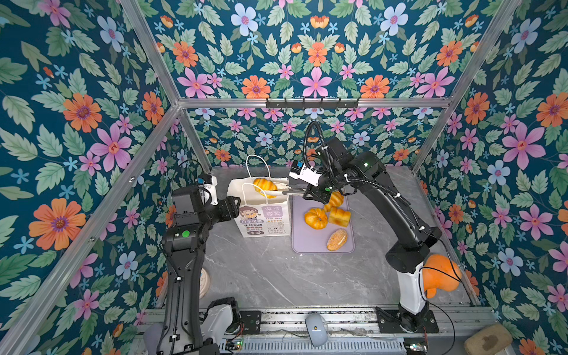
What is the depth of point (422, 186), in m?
1.21
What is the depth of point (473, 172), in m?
0.86
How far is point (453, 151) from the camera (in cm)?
96.0
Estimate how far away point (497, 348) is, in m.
0.68
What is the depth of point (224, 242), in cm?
96.1
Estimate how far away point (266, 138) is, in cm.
111.8
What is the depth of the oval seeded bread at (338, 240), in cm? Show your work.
Endpoints: (332, 251), (343, 229)
Actual span ≈ 10.2 cm
Span in pixels = √((343 − 332)² + (251 − 229)²) = 25 px
Focal length ≈ 220 px
Distance = focal length × actual span / span in pixels = 220 × 10.2 / 25 = 89.8 cm
